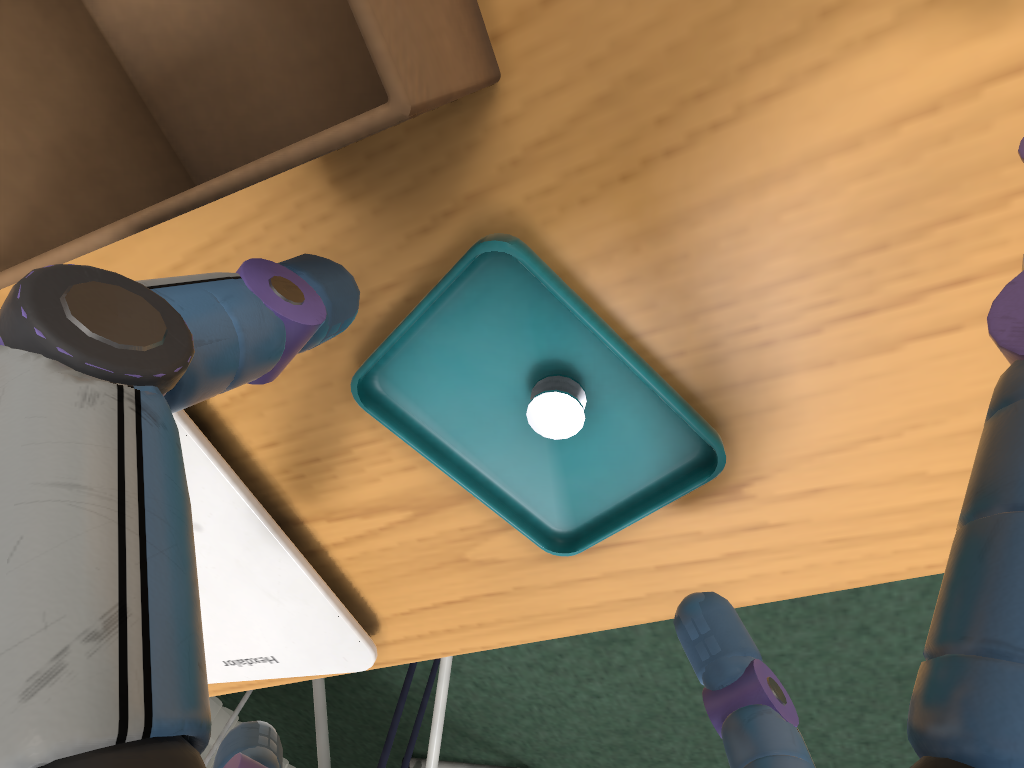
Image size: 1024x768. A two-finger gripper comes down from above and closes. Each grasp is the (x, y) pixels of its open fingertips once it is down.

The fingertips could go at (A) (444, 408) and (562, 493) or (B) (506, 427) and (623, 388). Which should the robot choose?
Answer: B

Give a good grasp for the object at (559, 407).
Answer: [[501, 391], [614, 410]]

